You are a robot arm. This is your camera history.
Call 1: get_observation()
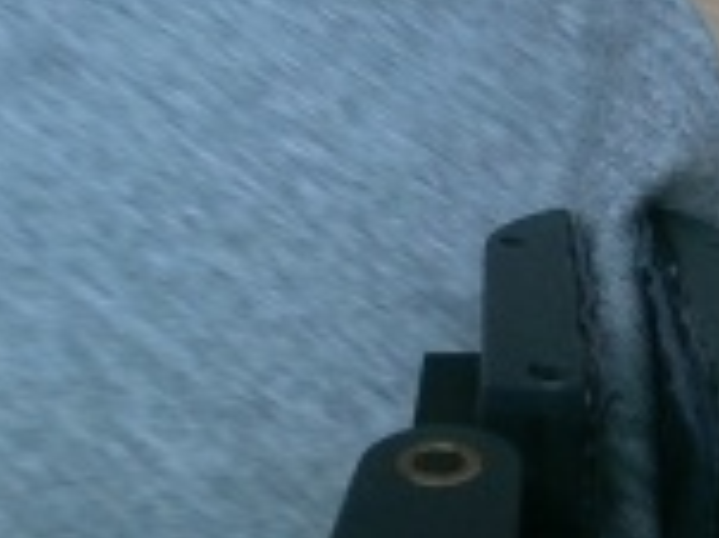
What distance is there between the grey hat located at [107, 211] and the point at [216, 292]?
1.8 centimeters.
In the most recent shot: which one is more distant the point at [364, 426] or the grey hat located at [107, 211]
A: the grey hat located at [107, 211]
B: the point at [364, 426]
A
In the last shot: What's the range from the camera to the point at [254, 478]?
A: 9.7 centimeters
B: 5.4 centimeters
A
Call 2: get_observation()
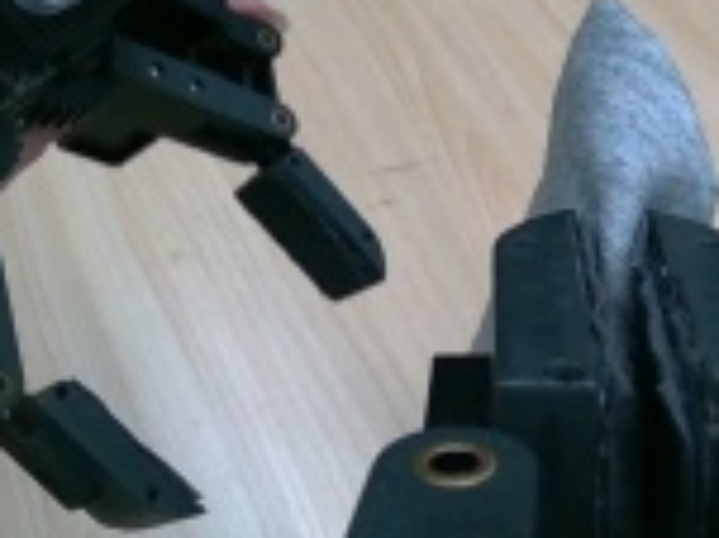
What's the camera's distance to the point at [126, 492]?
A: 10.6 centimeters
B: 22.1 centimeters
B
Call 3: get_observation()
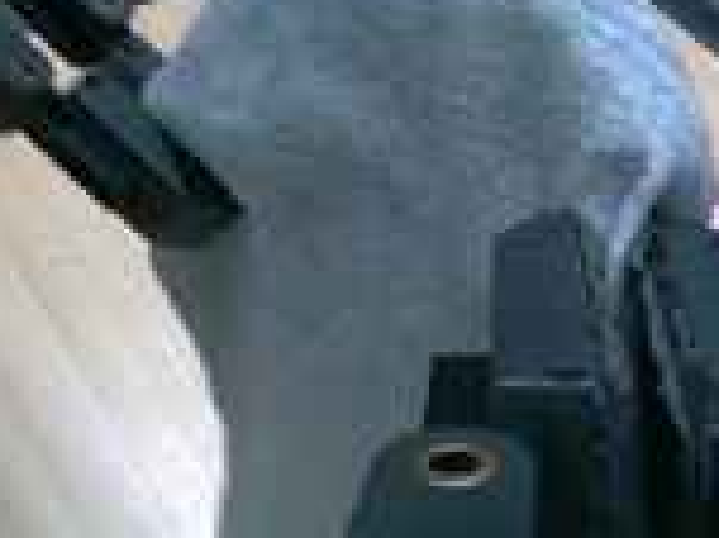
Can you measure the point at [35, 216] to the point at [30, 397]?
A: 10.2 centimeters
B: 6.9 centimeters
A
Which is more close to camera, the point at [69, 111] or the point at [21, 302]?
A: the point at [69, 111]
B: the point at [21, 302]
A
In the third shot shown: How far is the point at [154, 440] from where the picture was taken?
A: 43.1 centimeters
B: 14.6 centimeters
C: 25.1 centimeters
A
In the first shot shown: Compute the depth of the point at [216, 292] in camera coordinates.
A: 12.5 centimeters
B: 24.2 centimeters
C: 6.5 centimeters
A
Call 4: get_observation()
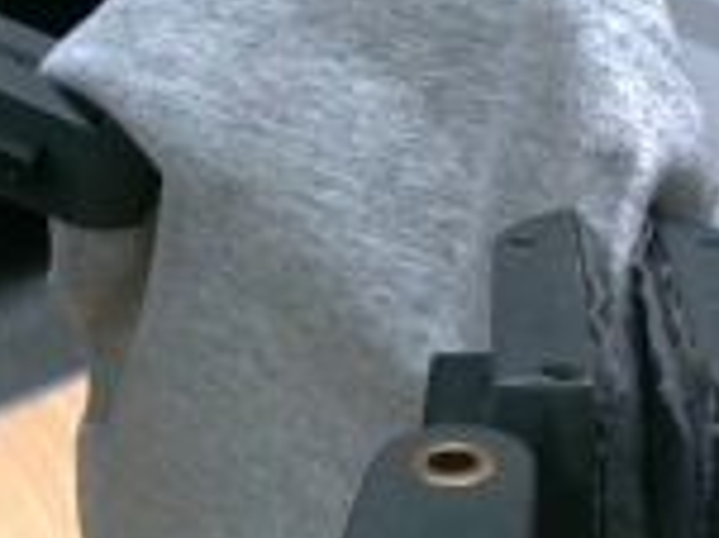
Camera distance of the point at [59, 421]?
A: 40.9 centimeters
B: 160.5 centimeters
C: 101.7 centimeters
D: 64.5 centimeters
D
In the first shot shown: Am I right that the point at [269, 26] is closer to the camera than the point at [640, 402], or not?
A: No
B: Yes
A
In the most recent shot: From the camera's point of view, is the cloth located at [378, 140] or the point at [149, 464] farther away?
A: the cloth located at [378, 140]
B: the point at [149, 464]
B
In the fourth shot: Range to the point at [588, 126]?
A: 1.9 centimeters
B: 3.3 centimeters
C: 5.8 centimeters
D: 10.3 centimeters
D
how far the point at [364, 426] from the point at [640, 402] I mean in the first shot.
2.6 centimeters.
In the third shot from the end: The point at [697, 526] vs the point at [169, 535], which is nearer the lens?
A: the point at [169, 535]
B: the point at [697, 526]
B
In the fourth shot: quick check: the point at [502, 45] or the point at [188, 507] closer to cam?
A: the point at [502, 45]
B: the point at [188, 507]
A
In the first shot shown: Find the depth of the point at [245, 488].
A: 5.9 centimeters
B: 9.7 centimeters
B
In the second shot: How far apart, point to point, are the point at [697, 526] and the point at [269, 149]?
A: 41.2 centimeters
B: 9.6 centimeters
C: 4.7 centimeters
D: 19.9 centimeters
D
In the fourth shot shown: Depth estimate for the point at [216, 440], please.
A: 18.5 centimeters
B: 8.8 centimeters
A
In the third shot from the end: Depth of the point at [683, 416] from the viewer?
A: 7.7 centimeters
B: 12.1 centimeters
A
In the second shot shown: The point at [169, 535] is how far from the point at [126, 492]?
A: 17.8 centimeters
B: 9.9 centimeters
A
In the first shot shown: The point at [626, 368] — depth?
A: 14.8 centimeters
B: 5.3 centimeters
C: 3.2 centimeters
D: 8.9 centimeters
D
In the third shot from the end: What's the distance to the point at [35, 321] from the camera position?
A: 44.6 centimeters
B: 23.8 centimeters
A
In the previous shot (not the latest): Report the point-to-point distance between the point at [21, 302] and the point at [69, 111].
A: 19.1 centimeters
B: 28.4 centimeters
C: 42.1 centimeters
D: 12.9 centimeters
B
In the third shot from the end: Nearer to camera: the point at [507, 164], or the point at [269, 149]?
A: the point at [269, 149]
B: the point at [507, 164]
A
